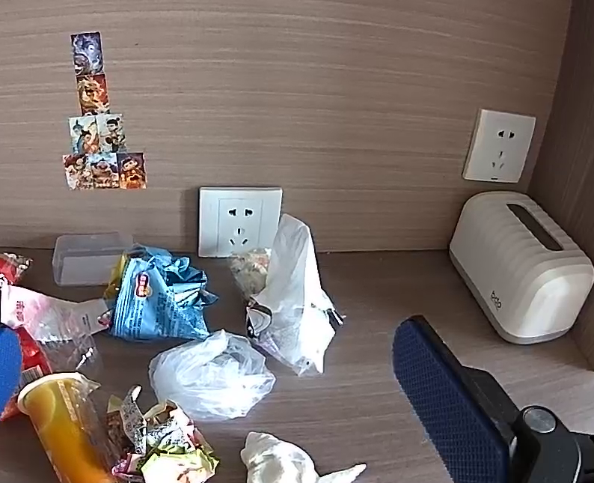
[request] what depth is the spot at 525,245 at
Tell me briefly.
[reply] The camera is 42.3 cm from the spot at 525,245.
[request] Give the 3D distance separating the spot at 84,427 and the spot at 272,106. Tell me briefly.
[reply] Roughly 32.0 cm in a straight line.
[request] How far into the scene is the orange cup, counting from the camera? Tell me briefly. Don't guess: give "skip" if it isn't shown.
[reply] Maybe 24.9 cm.
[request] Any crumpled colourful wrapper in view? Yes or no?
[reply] Yes
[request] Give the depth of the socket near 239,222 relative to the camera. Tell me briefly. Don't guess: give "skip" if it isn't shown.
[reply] The camera is 47.8 cm from the socket near 239,222.
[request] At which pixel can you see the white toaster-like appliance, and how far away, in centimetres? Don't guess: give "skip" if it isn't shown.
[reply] 519,266, 41.5 cm
